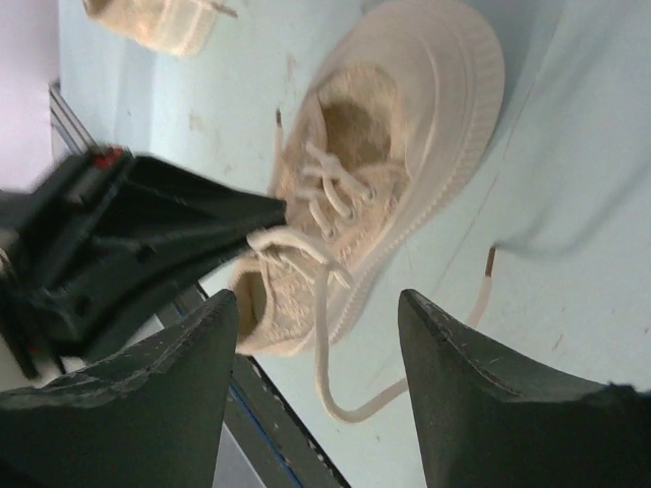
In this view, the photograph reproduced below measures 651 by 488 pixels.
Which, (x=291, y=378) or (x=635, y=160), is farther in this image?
(x=291, y=378)

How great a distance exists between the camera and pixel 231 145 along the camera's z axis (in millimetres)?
383

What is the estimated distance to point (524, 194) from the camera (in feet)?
0.70

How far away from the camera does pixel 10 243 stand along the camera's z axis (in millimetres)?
144

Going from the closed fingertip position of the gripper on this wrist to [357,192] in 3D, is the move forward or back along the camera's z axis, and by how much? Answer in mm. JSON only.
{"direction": "forward", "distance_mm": 72}

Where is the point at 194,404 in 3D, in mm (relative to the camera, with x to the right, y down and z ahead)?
(-29, 36, 98)

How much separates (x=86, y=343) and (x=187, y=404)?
0.330 ft

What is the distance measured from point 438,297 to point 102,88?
0.52m

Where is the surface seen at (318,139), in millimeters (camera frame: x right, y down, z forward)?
(-4, -55, 232)

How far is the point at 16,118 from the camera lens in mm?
720

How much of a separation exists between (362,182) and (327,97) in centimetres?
5.0

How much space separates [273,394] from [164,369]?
14.22 inches

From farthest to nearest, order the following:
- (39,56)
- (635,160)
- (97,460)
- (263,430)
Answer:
(39,56) > (263,430) > (635,160) > (97,460)

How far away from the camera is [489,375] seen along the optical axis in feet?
0.25

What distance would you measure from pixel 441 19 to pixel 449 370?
0.15 metres

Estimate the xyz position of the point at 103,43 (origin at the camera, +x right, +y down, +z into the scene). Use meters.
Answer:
(-0.275, -0.248, 0.531)

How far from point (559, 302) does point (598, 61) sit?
0.355 feet

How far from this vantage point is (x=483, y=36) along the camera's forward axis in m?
0.19

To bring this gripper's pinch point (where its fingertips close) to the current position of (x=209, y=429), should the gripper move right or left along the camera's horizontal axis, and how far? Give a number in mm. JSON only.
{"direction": "left", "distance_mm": 26}

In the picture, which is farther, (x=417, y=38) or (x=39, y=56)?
(x=39, y=56)

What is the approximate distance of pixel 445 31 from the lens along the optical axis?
183mm

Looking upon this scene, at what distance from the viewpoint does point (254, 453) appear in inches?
18.43

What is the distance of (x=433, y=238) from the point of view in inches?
10.08

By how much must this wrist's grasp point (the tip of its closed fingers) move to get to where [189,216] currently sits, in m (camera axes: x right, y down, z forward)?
(-0.062, -0.032, 0.061)

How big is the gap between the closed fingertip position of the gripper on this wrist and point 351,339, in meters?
0.18

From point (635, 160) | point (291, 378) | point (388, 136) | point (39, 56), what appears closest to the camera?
point (635, 160)
